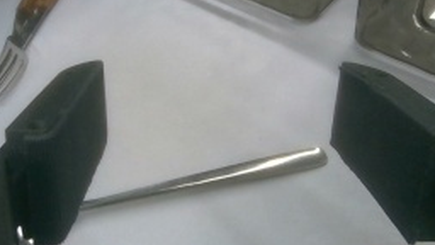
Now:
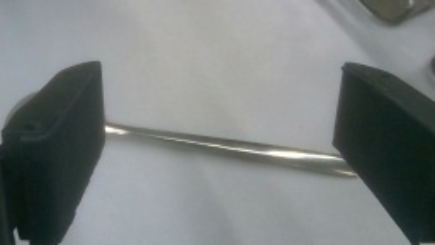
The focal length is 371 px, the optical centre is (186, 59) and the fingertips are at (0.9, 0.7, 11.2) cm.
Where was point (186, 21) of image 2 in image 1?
[131, 85]
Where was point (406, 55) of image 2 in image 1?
[334, 39]
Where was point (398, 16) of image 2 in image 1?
[313, 10]
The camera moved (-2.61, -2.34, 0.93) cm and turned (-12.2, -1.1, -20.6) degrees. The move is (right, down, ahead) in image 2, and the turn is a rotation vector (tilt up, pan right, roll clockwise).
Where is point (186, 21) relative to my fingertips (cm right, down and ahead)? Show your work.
Same point in image 1: (131, 85)
Lens distortion: small
With the camera's turn undone = (131, 85) rotated by (12.2, 1.1, 20.6) degrees = (146, -13)
Disparity in x = 146 − 186 = -40 px
Pixels from centre = 146 − 186 = -40 px
Depth = (focal length × move right − pixels from centre × move ahead) ÷ disparity = (371 × (-2.61) − (-40) × 0.93) ÷ (-40) = (-968.31 − (-37.2)) ÷ (-40) = -931.11 ÷ (-40) = 23.3 cm
Right of the camera = (x − centre x) × depth ÷ focal length = (186 − 186) × 23.3 ÷ 371 = 0.0 cm
Down from the camera = (y − centre y) × depth ÷ focal length = (21 − 59) × 23.3 ÷ 371 = -2.4 cm
From the fingertips = (right, down, depth) − fingertips = (0.0, -2.4, 23.3) − (0.9, 0.7, 11.2) = (-0.9, -3.1, 12.1) cm
Is that point where the fingertips would close? no
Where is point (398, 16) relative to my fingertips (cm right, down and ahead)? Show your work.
Same point in image 1: (313, 10)
Lens distortion: small
With the camera's turn undone = (313, 10) rotated by (12.2, 1.1, 20.6) degrees = (350, -20)
Disparity in x = 350 − 398 = -48 px
Pixels from centre = 350 − 186 = 164 px
Depth = (focal length × move right − pixels from centre × move ahead) ÷ disparity = (371 × (-2.61) − 164 × 0.93) ÷ (-48) = (-968.31 − 152.52) ÷ (-48) = -1120.83 ÷ (-48) = 23.4 cm
Right of the camera = (x − centre x) × depth ÷ focal length = (398 − 186) × 23.4 ÷ 371 = 13.4 cm
Down from the camera = (y − centre y) × depth ÷ focal length = (16 − 59) × 23.4 ÷ 371 = -2.7 cm
From the fingertips = (right, down, depth) − fingertips = (13.4, -2.7, 23.4) − (0.9, 0.7, 11.2) = (12.5, -3.4, 12.2) cm
Is that point where the fingertips would close? no
